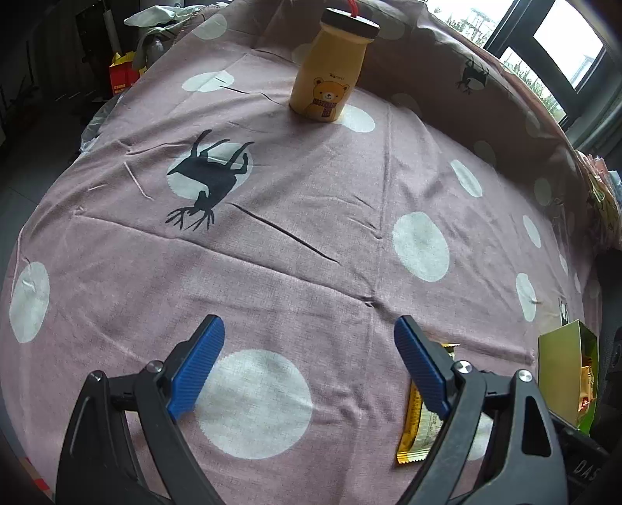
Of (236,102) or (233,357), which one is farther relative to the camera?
(236,102)

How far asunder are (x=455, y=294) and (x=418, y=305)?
49 millimetres

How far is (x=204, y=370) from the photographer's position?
86 millimetres

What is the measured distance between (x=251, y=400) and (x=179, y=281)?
8.3 cm

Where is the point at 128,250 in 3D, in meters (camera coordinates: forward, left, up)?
(0.126, 0.124, 0.002)

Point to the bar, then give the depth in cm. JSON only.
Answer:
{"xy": [418, 427], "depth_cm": 12.2}

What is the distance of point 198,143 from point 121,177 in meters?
0.075

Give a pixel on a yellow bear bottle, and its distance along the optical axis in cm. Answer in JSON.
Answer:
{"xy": [331, 82], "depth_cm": 20.3}

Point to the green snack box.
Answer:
(566, 373)

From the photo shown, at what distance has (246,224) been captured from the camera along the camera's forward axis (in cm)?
16.2

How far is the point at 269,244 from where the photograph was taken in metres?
0.161

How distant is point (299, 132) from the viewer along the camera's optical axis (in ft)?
0.736

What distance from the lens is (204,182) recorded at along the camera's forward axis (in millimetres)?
165

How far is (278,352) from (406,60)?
0.490 m

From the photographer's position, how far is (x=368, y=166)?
0.749ft

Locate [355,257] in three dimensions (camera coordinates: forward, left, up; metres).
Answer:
(0.177, -0.033, -0.003)

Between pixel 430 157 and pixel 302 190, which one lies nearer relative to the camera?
pixel 302 190

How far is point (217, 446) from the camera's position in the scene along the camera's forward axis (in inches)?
3.69

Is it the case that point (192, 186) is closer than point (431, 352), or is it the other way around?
point (431, 352)

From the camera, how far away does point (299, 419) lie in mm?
116
